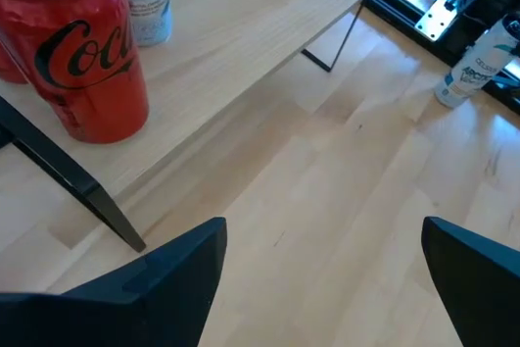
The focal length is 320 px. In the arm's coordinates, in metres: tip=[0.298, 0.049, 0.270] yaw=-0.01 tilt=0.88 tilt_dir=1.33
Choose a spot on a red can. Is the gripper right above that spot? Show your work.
Red can: at (66, 32)
Spot straight below the gripper: (233, 310)
Offset right in the image ≈ -0.117 m
Offset up in the image ≈ 0.097 m
Image right, in the arm's axes = (cos(yaw), sin(yaw)) = (cos(-0.01), sin(-0.01)) = (1.000, -0.010)
Image up, in the arm's axes = (-sin(yaw), cos(yaw)) = (0.010, 1.000)
Move = offset right * image right + offset up * image up = -0.117 * (1.000, -0.010) + 0.097 * (0.010, 1.000) = (-0.116, 0.098) m
Target = tip + move = (0.298, 0.049) + (-0.116, 0.098) = (0.182, 0.147) m
Distance to move = sqrt((-0.116)^2 + 0.098^2) = 0.152 m
Lined up (within 0.02 m)? 0.152 >= 0.02, so no
